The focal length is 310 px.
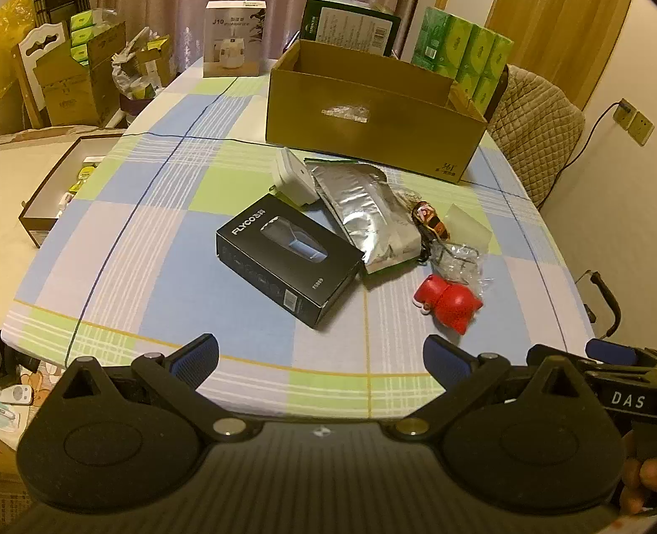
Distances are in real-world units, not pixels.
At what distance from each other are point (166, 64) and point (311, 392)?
127.0 cm

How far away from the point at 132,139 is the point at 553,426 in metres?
0.59

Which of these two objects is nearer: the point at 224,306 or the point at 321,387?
the point at 321,387

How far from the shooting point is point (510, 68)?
2.142 feet

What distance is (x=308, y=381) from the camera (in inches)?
10.42

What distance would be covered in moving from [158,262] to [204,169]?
6.71 inches

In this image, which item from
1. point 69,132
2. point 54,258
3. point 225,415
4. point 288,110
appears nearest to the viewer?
point 225,415

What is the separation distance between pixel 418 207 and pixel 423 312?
129 millimetres

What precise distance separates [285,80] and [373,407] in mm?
421

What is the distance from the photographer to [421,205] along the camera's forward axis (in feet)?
1.22

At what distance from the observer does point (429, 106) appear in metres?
0.39

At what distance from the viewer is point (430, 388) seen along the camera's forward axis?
0.28 metres

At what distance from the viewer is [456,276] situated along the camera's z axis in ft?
1.09

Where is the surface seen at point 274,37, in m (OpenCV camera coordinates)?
(-0.278, -1.208, 1.306)

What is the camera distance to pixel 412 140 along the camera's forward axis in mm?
446

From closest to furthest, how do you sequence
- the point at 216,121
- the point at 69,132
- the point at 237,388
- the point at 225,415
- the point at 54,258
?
1. the point at 225,415
2. the point at 237,388
3. the point at 54,258
4. the point at 216,121
5. the point at 69,132

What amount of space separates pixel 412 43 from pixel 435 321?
4.805ft

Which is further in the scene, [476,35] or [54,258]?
[476,35]

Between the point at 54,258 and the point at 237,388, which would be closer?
the point at 237,388

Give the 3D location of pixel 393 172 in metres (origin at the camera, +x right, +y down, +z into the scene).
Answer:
(0.107, -0.154, 0.487)

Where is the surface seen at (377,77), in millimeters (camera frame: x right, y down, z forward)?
(101, -385, 548)

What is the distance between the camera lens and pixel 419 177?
494 millimetres

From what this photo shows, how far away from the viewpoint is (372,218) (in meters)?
0.34
